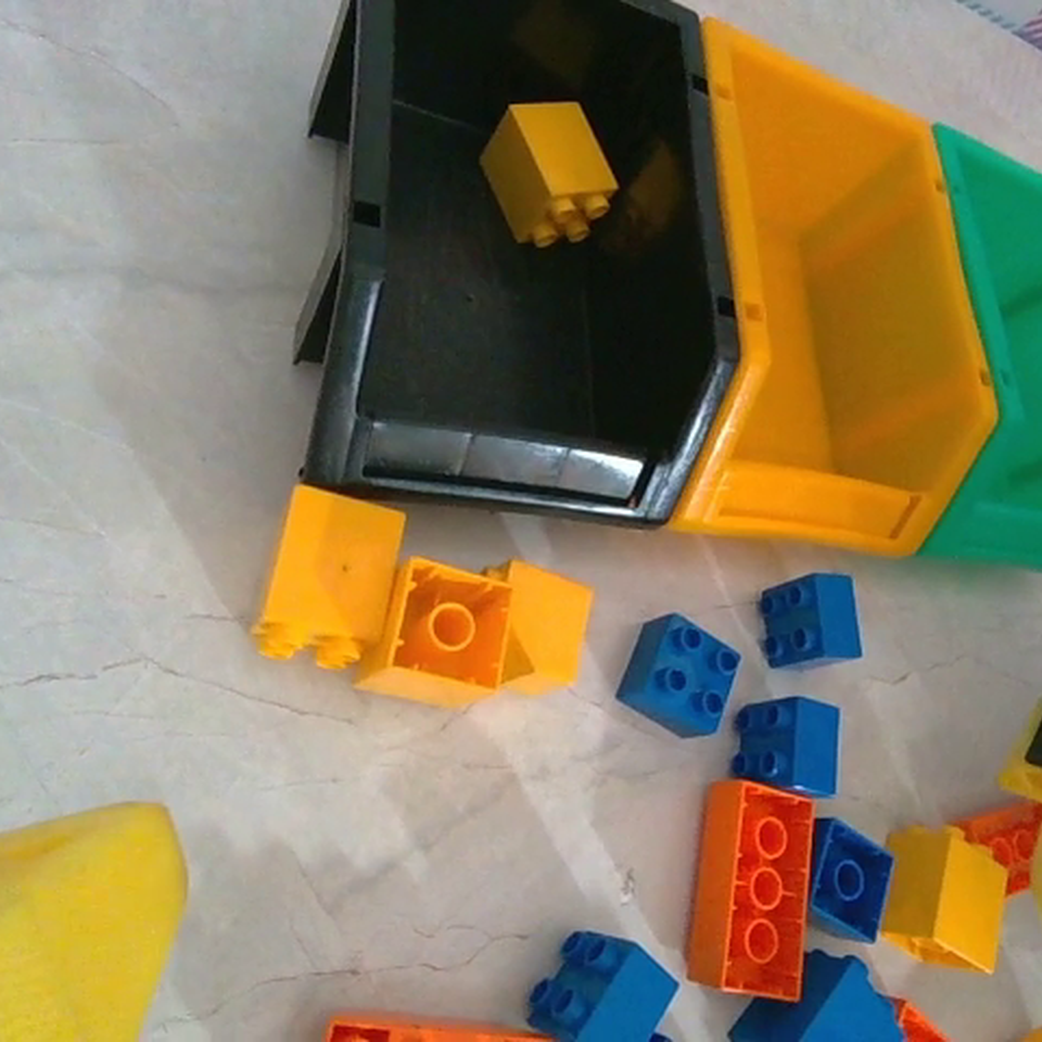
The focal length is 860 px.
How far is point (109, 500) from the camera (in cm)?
23.7
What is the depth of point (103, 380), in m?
0.245
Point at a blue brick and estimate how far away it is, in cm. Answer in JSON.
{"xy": [678, 682], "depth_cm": 28.8}
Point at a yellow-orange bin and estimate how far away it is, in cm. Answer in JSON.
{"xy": [860, 411], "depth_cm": 36.9}
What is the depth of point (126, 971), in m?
0.083
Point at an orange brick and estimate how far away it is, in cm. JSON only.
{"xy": [754, 852], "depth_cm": 28.2}
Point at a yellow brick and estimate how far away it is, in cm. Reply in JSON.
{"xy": [548, 168], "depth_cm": 30.6}
